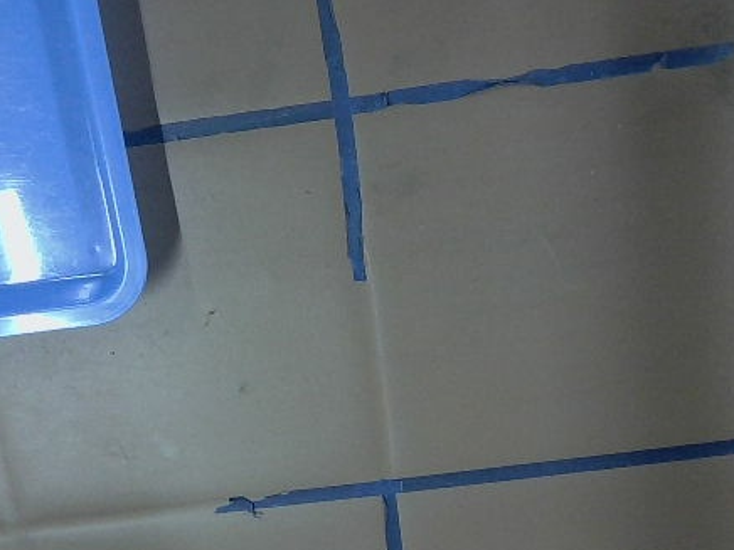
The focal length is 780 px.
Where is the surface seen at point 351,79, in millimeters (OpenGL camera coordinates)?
(-9, 110, -441)

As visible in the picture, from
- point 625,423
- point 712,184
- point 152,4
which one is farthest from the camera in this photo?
point 625,423

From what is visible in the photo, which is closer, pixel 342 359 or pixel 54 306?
pixel 54 306

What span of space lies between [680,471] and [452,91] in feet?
0.92

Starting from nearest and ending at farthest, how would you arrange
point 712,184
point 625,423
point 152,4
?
point 152,4, point 712,184, point 625,423

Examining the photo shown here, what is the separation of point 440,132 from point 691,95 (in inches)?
5.60

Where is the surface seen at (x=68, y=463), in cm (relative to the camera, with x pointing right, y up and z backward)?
(-19.2, -12.1, -49.0)

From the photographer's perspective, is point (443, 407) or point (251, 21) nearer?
point (251, 21)

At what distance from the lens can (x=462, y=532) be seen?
509mm

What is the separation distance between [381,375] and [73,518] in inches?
8.83

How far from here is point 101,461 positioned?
49.1cm

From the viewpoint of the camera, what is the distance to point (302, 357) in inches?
18.82

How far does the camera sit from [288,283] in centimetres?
46.7

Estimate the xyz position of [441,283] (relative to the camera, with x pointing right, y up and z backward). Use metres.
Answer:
(0.045, -0.005, -0.470)

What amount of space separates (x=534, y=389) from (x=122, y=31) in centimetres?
32.3

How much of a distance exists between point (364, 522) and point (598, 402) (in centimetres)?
16.8

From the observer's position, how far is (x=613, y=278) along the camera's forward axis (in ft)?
1.55

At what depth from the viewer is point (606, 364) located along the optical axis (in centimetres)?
48.5

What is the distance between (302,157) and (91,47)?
0.418 feet

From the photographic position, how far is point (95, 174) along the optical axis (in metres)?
0.45

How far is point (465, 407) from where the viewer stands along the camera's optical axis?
489 millimetres

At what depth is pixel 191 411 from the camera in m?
0.48

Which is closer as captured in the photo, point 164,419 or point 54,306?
point 54,306
